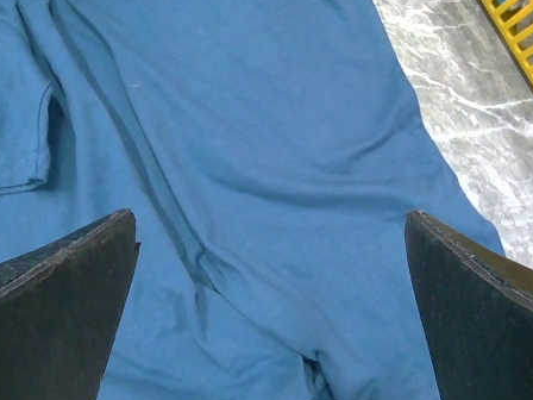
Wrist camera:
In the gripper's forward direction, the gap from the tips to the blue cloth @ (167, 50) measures 22.3 centimeters.
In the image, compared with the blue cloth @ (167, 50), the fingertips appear lower.
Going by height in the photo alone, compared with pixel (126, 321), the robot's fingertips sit higher.
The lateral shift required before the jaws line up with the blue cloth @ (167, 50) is 9.0 centimeters left.
